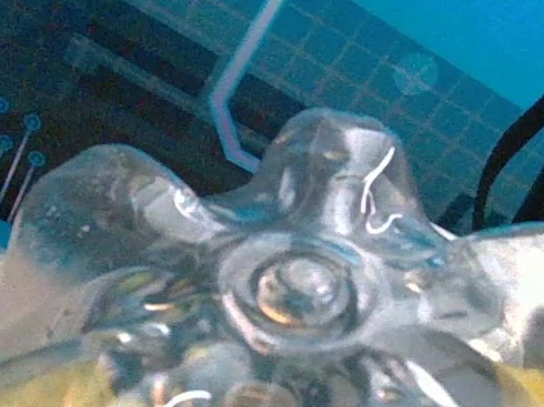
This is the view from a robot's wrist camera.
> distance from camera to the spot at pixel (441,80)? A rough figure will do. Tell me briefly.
Roughly 0.57 meters.
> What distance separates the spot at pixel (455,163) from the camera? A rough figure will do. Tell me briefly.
Approximately 0.62 meters.
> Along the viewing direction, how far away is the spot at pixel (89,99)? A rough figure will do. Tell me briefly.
0.61 meters from the camera.
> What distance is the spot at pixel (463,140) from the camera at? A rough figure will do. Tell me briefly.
About 0.60 meters.
